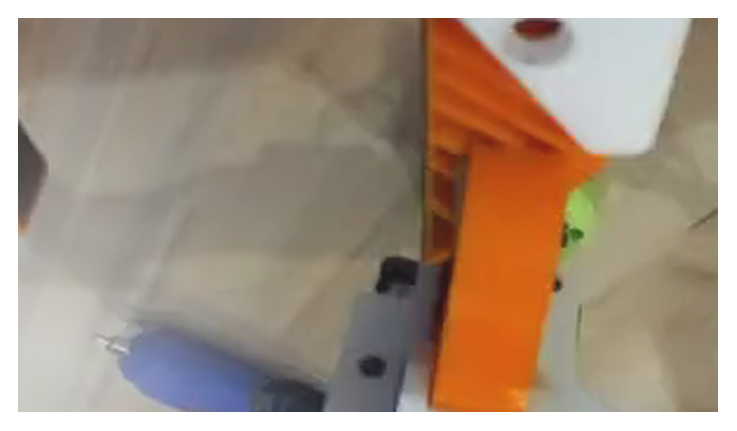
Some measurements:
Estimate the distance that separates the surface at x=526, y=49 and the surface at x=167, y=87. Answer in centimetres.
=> About 30.1 centimeters.
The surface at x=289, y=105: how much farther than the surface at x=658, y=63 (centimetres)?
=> About 27.4 centimeters.
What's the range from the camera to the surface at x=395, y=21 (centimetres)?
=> About 35.8 centimeters.
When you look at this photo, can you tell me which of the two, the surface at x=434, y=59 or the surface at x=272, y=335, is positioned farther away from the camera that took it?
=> The surface at x=272, y=335.
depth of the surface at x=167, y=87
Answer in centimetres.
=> About 40.7 centimeters.
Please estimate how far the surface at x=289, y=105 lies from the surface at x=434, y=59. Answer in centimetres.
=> About 26.9 centimeters.
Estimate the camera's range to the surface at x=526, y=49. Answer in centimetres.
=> About 13.2 centimeters.
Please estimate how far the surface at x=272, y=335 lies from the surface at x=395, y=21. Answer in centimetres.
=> About 28.2 centimeters.
